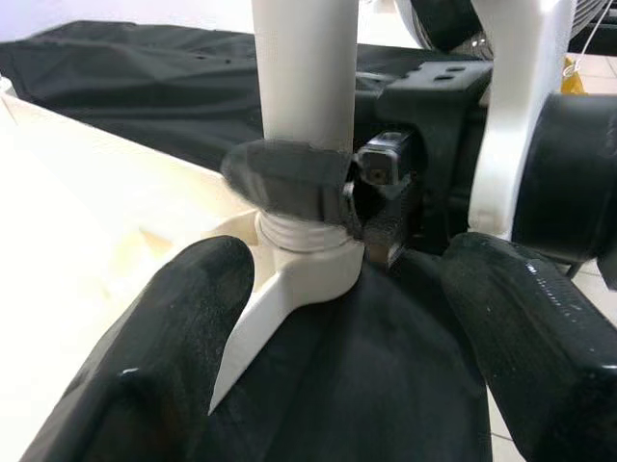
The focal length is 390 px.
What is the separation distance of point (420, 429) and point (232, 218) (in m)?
0.120

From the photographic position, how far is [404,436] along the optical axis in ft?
0.494

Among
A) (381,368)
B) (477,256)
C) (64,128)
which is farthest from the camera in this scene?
(64,128)

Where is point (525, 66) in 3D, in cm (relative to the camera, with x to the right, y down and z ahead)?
(4.6, -3.5, 8.7)

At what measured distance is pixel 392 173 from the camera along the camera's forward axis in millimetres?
99

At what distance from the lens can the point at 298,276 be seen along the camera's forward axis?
0.174 meters

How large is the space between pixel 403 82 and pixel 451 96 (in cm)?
2.0

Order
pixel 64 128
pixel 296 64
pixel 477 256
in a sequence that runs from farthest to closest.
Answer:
pixel 64 128
pixel 296 64
pixel 477 256

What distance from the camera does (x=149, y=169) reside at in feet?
0.711

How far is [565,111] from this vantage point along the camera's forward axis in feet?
0.313

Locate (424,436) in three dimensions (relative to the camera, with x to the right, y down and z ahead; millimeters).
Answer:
(42, 81, 152)

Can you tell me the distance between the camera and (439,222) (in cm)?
11.4

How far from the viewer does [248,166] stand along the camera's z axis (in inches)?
5.14

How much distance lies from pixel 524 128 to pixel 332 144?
0.065m

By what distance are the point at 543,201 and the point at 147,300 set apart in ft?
0.297

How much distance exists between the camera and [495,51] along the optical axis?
0.089m

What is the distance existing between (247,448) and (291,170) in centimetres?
10.3

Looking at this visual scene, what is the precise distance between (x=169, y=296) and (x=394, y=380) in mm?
126

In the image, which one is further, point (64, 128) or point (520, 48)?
point (64, 128)

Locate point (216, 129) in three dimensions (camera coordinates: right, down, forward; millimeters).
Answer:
(-77, -76, 305)

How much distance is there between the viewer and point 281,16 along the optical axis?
0.121 meters

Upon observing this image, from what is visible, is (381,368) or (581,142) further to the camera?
(381,368)

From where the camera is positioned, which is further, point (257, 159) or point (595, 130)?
point (257, 159)
